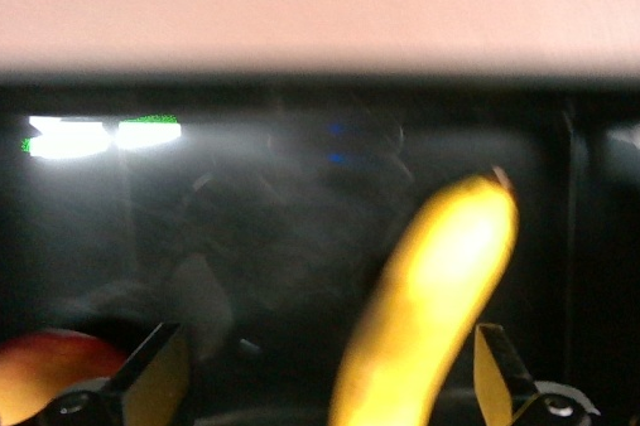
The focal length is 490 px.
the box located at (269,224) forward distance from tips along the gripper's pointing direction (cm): 6.0
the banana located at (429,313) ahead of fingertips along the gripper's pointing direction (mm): 26
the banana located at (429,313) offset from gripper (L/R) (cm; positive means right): +3.6
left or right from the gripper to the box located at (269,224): left
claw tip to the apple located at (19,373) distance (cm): 11.2
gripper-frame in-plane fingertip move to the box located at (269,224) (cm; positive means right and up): -3.2, +3.1
